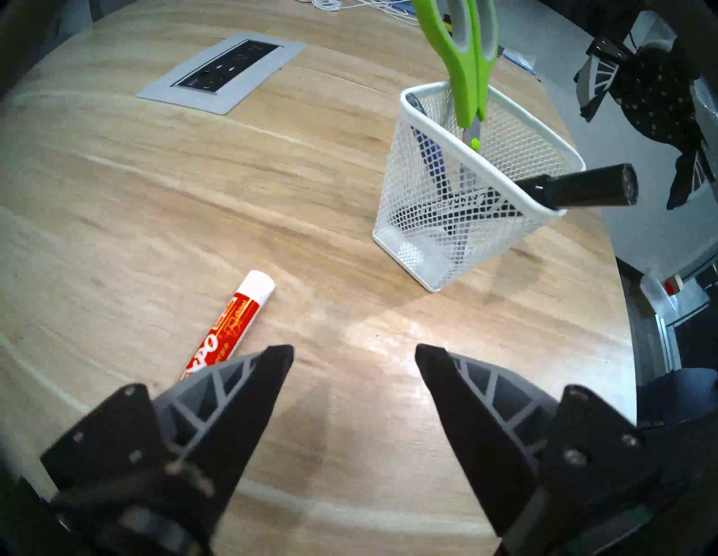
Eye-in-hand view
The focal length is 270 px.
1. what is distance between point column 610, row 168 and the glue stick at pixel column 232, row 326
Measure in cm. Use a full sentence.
Between point column 610, row 168 and the glue stick at pixel column 232, row 326, the distance is 18.2cm.
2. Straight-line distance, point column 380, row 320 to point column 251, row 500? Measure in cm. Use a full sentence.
Measured in 3D, the distance from point column 380, row 320 to point column 251, row 500 is 12.7cm.
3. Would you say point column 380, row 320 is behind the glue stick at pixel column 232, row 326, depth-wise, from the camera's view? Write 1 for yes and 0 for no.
1
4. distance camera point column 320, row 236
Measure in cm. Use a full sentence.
The range from the camera to point column 320, row 236 is 20.8cm.
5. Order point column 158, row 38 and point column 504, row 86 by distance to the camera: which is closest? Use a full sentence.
Between point column 504, row 86 and point column 158, row 38, the nearer to the camera turns out to be point column 158, row 38.
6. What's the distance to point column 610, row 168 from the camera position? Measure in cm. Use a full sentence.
In this image, the depth of point column 610, row 168 is roughly 7.8cm.
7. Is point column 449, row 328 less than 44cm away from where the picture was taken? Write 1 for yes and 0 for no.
1
